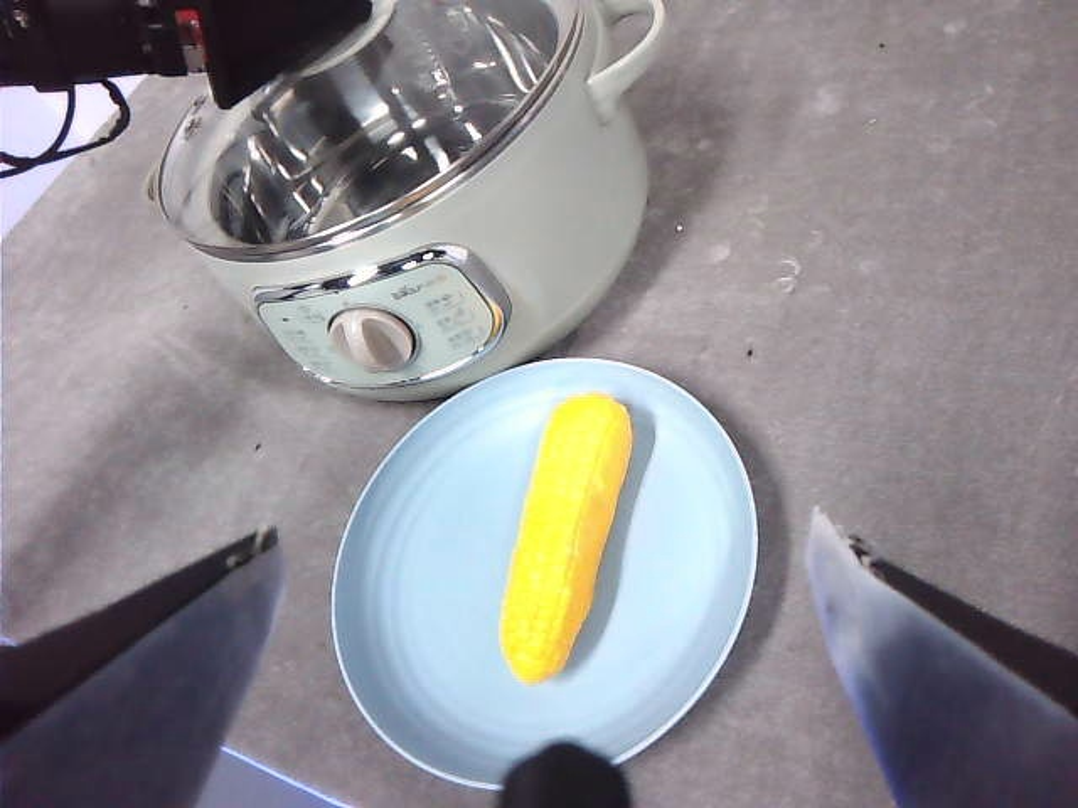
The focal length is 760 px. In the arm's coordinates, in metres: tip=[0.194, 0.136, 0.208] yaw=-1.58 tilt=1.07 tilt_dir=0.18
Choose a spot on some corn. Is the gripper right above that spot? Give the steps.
Corn: at (581, 463)
Spot straight below the gripper: (716, 792)
Offset right in the image ≈ -0.037 m
Offset up in the image ≈ 0.126 m
Image right, in the arm's axes = (cos(yaw), sin(yaw)) = (cos(-1.58), sin(-1.58)) = (-0.009, -1.000)
Image up, in the arm's axes = (-sin(yaw), cos(yaw)) = (1.000, -0.009)
Move = offset right × image right + offset up × image up = -0.037 × (-0.009, -1.000) + 0.126 × (1.000, -0.009) = (0.126, 0.036) m
Goal = tip + move = (0.194, 0.136) + (0.126, 0.036) = (0.320, 0.172) m
Length of the move = √(0.126² + 0.036²) = 0.131 m
Lined up (within 0.02 m)? 0.131 ≥ 0.02, so no
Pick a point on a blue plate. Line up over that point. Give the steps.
Blue plate: at (432, 529)
Spot straight below the gripper: (716, 792)
Offset right in the image ≈ -0.126 m
Offset up in the image ≈ 0.126 m
Image right, in the arm's axes = (cos(yaw), sin(yaw)) = (cos(-1.58), sin(-1.58)) = (-0.009, -1.000)
Image up, in the arm's axes = (-sin(yaw), cos(yaw)) = (1.000, -0.009)
Move = offset right × image right + offset up × image up = -0.126 × (-0.009, -1.000) + 0.126 × (1.000, -0.009) = (0.127, 0.125) m
Goal = tip + move = (0.194, 0.136) + (0.127, 0.125) = (0.321, 0.261) m
Length of the move = √(0.127² + 0.125²) = 0.178 m
Lined up before the move (within 0.02 m)? 0.178 ≥ 0.02, so no
